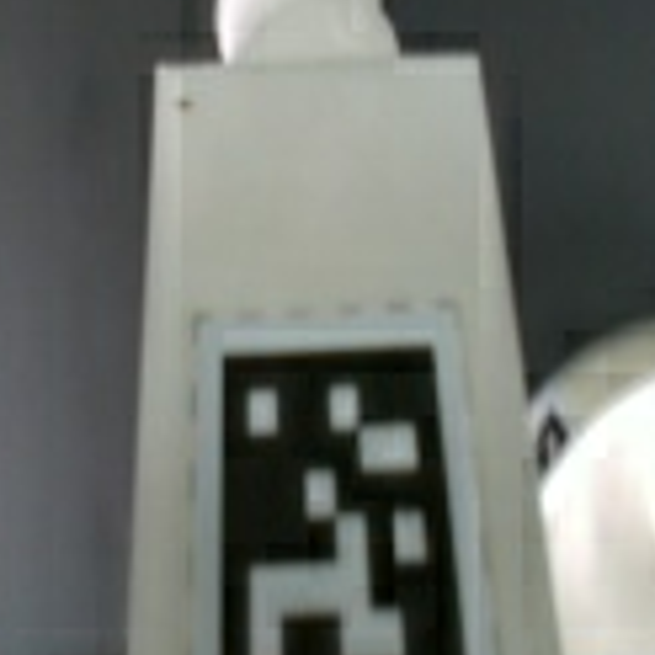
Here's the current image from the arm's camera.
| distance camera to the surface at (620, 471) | 20.5cm. |
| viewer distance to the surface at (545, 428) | 19.5cm. |
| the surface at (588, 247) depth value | 20.7cm. |
